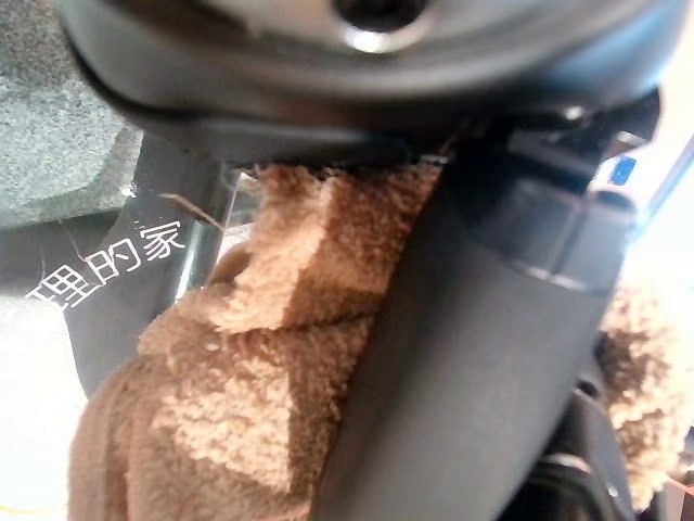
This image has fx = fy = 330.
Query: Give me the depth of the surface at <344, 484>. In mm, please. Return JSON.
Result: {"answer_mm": 71}
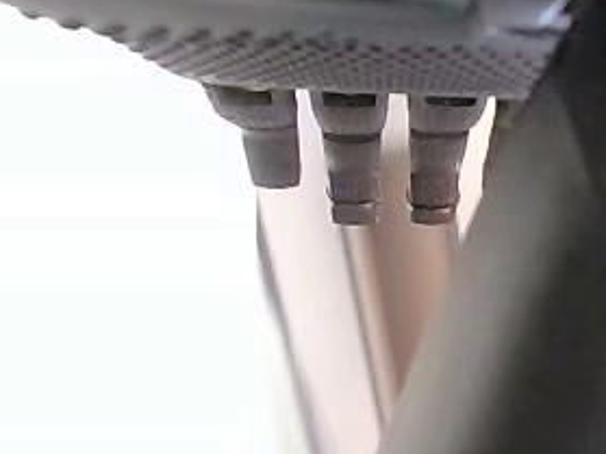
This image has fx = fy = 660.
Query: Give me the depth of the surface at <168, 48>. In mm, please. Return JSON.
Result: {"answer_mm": 78}
